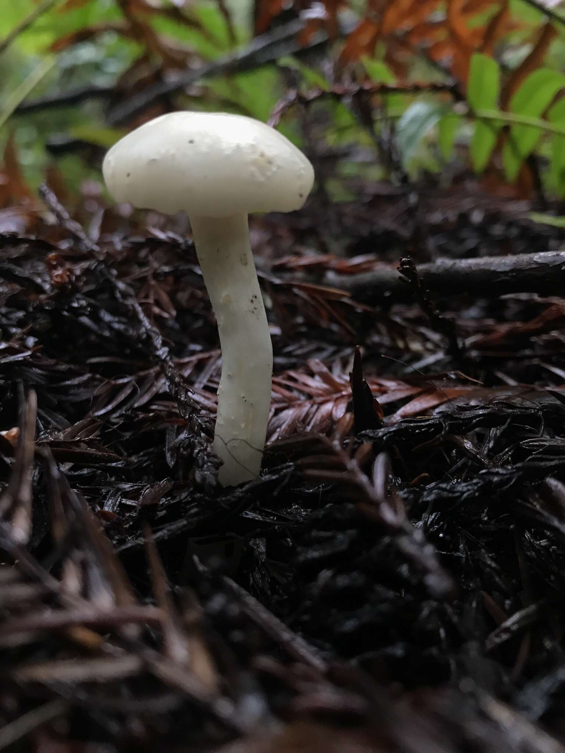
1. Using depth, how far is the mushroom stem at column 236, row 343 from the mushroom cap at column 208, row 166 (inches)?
1.4 in.
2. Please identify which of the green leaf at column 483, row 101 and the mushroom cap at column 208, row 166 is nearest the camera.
The mushroom cap.
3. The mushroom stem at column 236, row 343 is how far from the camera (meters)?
0.126 m.
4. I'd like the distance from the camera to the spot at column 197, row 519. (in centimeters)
10.7 cm.
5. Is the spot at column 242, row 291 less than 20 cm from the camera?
Yes.
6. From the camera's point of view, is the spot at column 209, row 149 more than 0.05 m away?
Yes.
